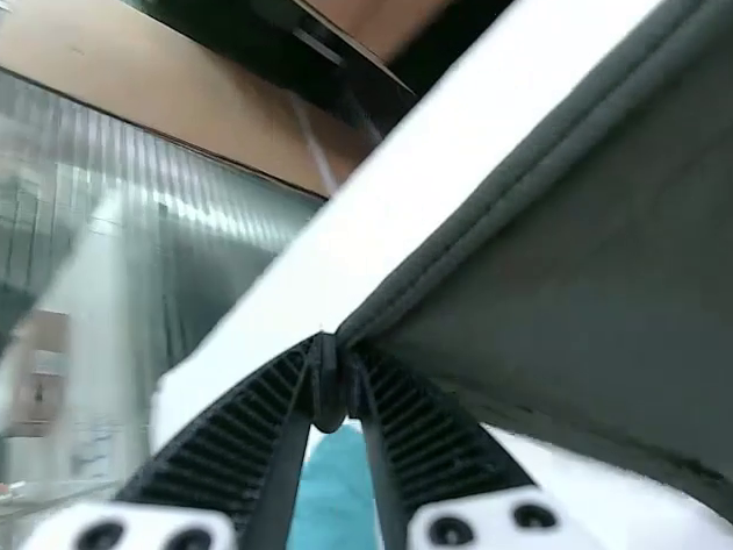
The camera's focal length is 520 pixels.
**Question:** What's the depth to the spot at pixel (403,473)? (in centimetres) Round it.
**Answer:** 9 centimetres, roughly.

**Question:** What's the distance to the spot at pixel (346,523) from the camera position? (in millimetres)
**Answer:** About 371 millimetres.

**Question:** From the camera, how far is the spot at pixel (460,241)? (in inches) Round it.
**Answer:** That's 4 inches.

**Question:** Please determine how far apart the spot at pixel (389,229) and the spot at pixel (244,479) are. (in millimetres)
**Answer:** About 369 millimetres, straight-line.

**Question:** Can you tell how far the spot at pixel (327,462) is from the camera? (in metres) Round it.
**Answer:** That's 0.40 metres.

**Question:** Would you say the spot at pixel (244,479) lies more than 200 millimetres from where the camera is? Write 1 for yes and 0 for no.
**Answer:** 0

